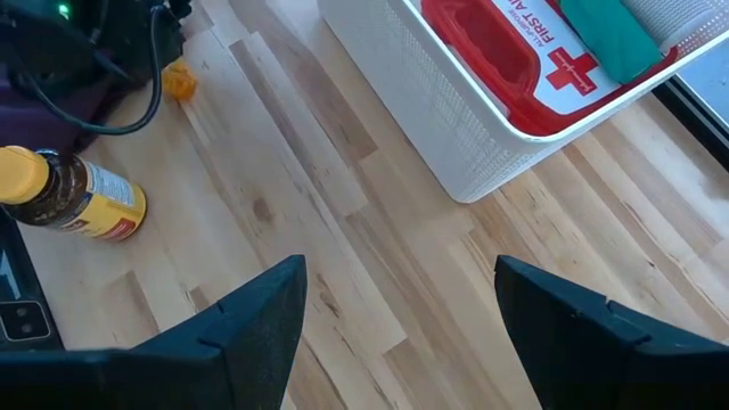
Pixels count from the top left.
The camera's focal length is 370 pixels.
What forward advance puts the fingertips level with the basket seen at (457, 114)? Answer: 17.1 cm
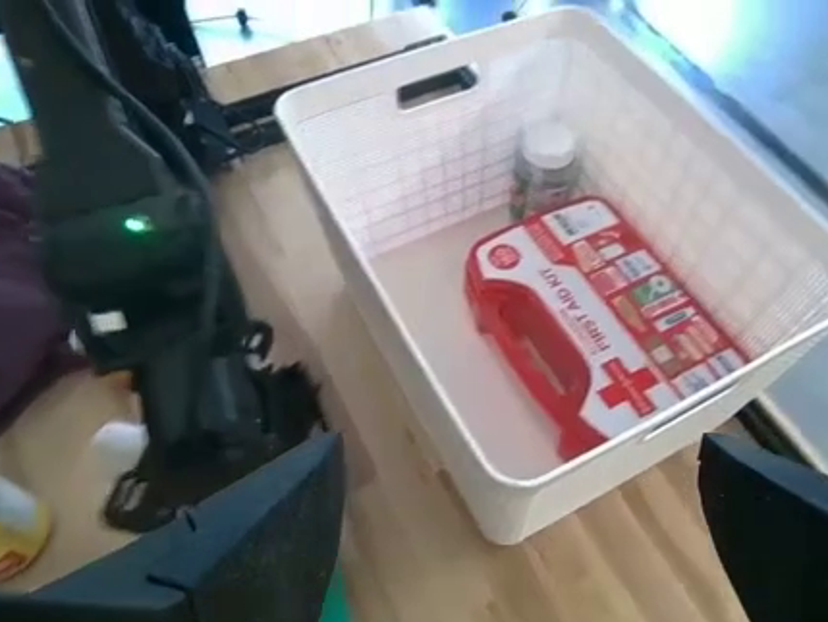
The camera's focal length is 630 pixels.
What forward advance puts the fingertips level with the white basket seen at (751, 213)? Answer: 39.6 cm
